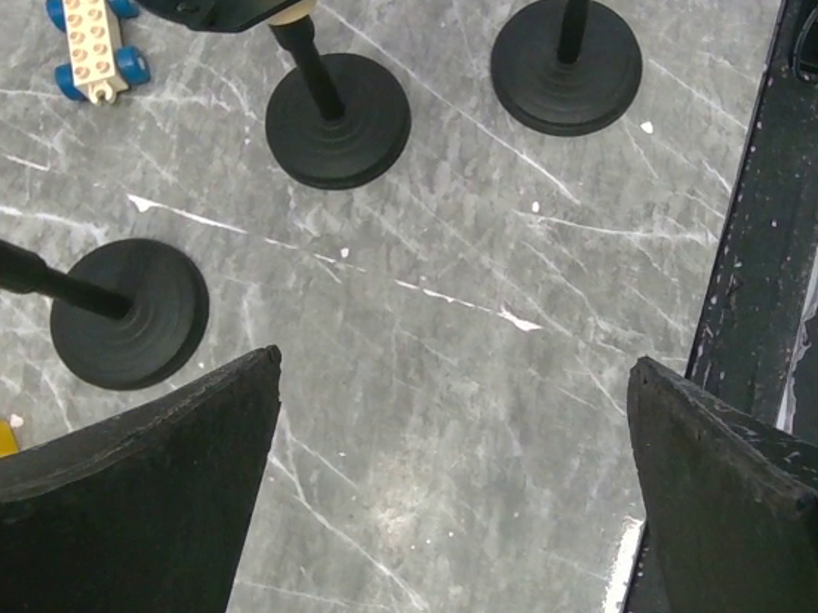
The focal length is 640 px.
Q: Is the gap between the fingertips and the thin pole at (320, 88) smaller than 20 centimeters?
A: No.
